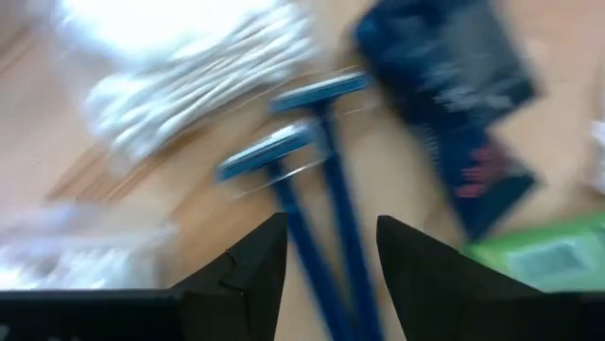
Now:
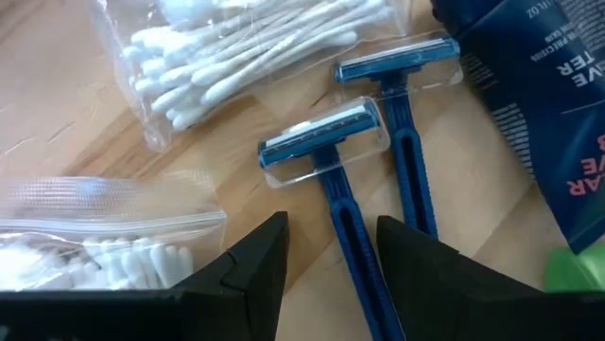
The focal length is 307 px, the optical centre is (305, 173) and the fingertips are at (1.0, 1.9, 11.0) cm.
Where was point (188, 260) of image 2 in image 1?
[151, 269]
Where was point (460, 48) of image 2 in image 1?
[373, 79]
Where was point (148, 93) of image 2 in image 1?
[111, 131]
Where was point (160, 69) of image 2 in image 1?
[118, 113]
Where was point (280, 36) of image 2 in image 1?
[221, 77]
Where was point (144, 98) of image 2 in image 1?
[107, 134]
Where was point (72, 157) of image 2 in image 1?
[48, 186]
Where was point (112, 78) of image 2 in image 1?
[78, 120]
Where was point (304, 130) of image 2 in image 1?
[256, 148]
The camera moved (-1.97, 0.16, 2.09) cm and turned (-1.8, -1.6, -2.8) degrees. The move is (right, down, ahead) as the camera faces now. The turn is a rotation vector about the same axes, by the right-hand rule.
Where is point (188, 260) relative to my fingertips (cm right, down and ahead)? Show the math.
Match in image 1: (151, 269)
Lens distortion: small
Without the rotation = (151, 269) rotated by (1.8, 1.6, 2.8) degrees = (159, 250)
Shift in x = 159 - 188 = -29 px
Pixels from centre = 159 - 305 = -146 px
Depth = (focal length * move right - pixels from centre * move ahead) / shift = (307 * (-1.97) - (-146) * 2.09) / (-29) = (-604.79 - (-305.14)) / (-29) = -299.65 / (-29) = 10.3 cm
Right of the camera = (x - centre x) * depth / focal length = (188 - 305) * 10.3 / 307 = -3.9 cm
Down from the camera = (y - centre y) * depth / focal length = (260 - 173) * 10.3 / 307 = 2.9 cm
From the fingertips = (right, down, depth) - fingertips = (-3.9, 2.9, 10.3) - (1.0, 1.9, 11.0) = (-4.9, 1.0, -0.7) cm
Between the fingers? maybe
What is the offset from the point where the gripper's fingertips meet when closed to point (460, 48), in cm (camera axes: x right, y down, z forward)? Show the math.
Match in image 1: (373, 79)
Lens distortion: small
Without the rotation = (373, 79) rotated by (1.8, 1.6, 2.8) degrees = (388, 71)
Shift in x = 388 - 460 = -72 px
Pixels from centre = 388 - 305 = 83 px
Depth = (focal length * move right - pixels from centre * move ahead) / shift = (307 * (-1.97) - 83 * 2.09) / (-72) = (-604.79 - 173.47) / (-72) = -778.26 / (-72) = 10.8 cm
Right of the camera = (x - centre x) * depth / focal length = (460 - 305) * 10.8 / 307 = 5.5 cm
Down from the camera = (y - centre y) * depth / focal length = (48 - 173) * 10.8 / 307 = -4.4 cm
From the fingertips = (right, down, depth) - fingertips = (5.5, -4.4, 10.8) - (1.0, 1.9, 11.0) = (4.5, -6.3, -0.2) cm
Between the fingers? no
